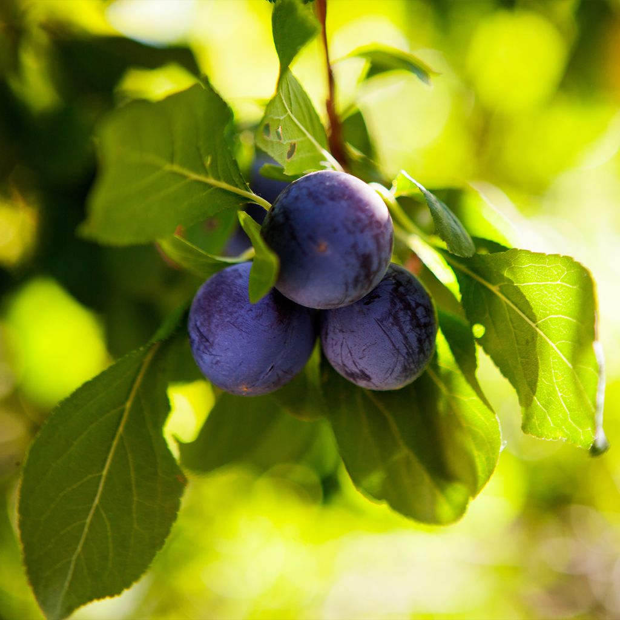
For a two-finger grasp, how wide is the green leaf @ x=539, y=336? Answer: 3.1 cm
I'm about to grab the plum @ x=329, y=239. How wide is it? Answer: 3.4 cm
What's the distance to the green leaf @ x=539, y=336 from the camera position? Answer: 24.3 cm
